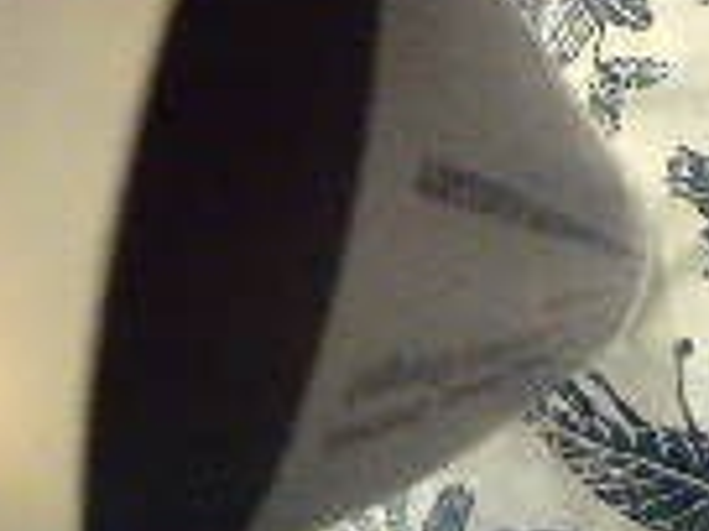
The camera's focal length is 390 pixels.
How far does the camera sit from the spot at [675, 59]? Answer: Around 79 mm.
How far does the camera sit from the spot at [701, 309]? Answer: Around 78 mm.
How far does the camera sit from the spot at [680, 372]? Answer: Around 80 mm.
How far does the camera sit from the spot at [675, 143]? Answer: Around 81 mm.
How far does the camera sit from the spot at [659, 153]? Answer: Around 85 mm.
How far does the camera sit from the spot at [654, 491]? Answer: Around 81 mm.
